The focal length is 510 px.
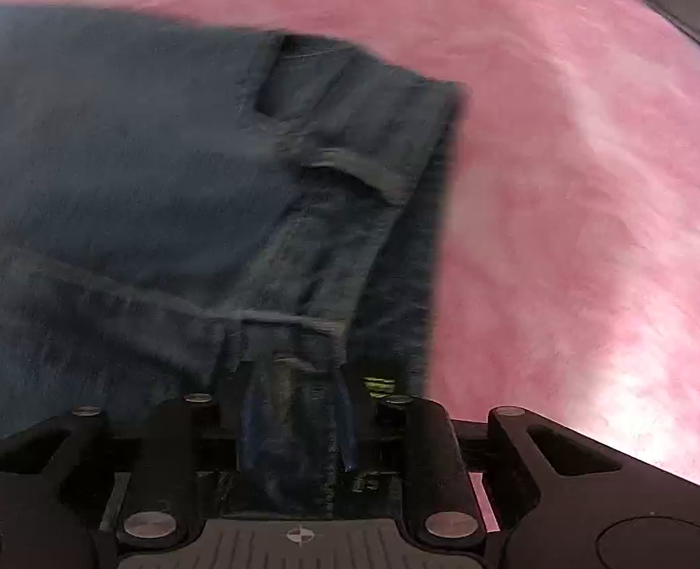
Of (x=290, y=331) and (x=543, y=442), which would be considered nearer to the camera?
(x=543, y=442)

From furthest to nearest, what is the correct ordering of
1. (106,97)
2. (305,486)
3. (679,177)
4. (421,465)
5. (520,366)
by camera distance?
1. (679,177)
2. (106,97)
3. (520,366)
4. (305,486)
5. (421,465)

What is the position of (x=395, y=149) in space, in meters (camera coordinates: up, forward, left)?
(0.060, 0.222, -0.021)

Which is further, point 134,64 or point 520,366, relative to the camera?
point 134,64

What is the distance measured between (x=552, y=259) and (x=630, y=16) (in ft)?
1.174

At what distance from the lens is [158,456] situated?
0.073m

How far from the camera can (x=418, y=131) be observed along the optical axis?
0.760ft

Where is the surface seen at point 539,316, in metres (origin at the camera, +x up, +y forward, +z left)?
(-0.013, 0.195, -0.076)

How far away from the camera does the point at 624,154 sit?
0.267 meters

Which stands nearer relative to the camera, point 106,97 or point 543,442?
point 543,442

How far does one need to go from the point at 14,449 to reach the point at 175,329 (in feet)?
0.272

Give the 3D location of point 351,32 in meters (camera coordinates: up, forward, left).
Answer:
(0.152, 0.282, -0.003)

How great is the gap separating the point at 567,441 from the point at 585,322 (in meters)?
0.130

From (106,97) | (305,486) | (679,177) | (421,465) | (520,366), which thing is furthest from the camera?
(679,177)

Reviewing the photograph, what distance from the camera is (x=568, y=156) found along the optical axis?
9.97 inches

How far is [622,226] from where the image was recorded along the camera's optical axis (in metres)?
0.233

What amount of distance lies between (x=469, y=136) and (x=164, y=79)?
0.158 m

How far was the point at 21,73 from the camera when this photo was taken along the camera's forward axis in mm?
223

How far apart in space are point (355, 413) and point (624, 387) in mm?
136

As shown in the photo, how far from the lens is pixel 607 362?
0.188 metres

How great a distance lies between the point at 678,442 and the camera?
17.2cm

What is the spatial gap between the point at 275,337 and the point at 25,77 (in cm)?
21.4

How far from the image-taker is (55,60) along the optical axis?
0.231m
